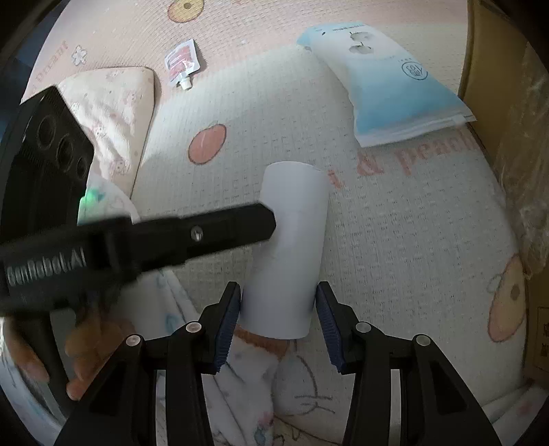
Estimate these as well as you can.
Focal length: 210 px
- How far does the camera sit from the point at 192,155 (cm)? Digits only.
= 23.7
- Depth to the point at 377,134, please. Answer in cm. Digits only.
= 14.0
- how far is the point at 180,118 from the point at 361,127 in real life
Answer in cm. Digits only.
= 25.8
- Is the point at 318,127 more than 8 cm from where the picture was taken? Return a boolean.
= true
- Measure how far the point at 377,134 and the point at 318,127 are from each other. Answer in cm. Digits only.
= 6.0
